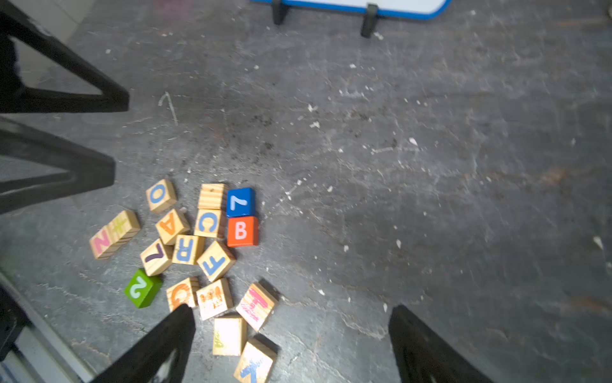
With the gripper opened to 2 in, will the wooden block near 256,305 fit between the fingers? yes
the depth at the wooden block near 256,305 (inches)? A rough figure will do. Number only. 8
